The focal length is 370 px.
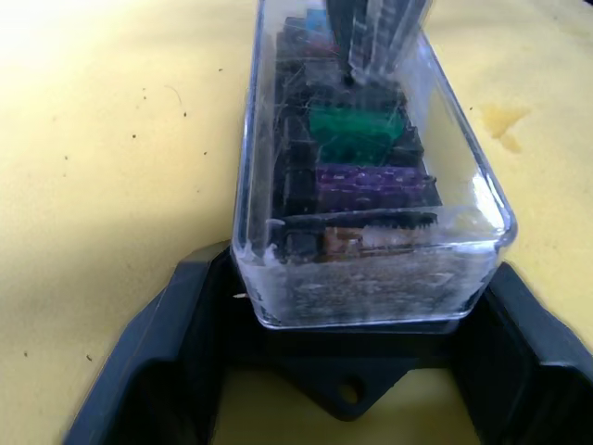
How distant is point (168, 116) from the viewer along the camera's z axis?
135 millimetres

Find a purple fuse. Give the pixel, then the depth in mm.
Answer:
(370, 186), 67 mm

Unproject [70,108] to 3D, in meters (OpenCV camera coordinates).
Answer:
(-0.086, -0.042, 0.140)

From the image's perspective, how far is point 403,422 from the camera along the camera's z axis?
2.94 inches

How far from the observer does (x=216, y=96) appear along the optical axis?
14.2 cm

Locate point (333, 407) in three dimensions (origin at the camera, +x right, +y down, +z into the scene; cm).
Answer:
(0.8, 3.7, 7.0)

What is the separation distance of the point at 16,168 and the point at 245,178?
0.325 feet

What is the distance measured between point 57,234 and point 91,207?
0.012 metres

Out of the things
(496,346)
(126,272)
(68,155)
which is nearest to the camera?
(496,346)

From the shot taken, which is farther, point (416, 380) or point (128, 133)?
point (128, 133)

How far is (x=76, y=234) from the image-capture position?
103 millimetres

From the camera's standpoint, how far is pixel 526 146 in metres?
0.125

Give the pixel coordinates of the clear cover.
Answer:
(370, 279)

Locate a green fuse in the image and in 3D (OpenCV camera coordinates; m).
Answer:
[357, 129], at (0.014, -0.020, 0.080)

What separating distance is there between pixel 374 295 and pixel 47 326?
0.079 metres

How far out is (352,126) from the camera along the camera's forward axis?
3.16 inches

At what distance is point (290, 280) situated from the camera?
0.056 meters

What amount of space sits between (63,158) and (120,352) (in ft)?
0.302

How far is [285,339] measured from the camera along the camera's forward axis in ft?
0.219

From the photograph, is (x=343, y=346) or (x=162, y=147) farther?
(x=162, y=147)
